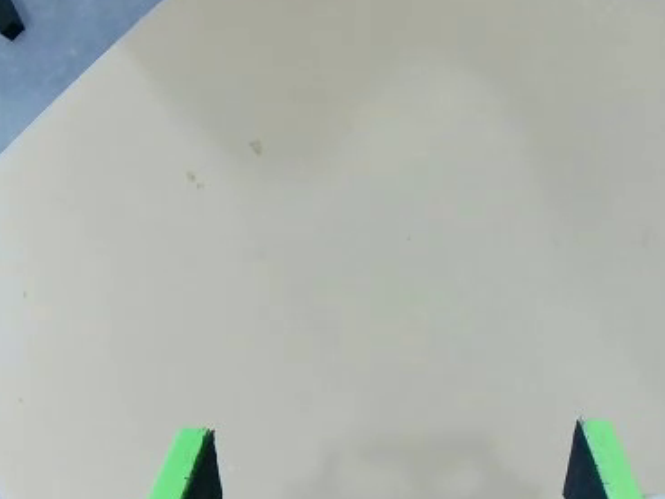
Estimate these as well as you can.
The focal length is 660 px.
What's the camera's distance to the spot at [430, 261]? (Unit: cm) 42.6 centimetres from the camera.
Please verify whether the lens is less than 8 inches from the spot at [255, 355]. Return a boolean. false
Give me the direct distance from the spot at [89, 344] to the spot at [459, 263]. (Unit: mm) Roughly 293 millimetres.
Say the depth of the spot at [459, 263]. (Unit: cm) I'd estimate 42.0 centimetres.
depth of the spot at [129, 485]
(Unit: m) Looks like 0.457 metres.
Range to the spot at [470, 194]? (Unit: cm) The depth is 42.8 centimetres.
